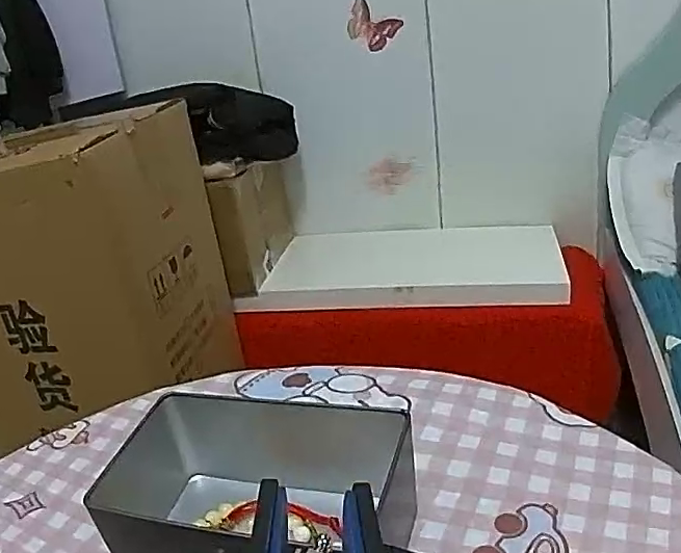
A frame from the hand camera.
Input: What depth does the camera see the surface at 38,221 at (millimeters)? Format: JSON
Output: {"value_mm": 852}
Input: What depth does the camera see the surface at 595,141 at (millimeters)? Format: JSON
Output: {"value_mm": 1345}
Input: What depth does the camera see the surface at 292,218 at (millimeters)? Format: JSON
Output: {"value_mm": 1564}
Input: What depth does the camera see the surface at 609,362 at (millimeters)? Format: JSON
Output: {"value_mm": 1183}
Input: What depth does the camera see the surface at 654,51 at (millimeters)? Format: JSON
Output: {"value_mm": 1204}
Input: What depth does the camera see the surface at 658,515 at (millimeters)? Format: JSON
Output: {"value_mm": 301}
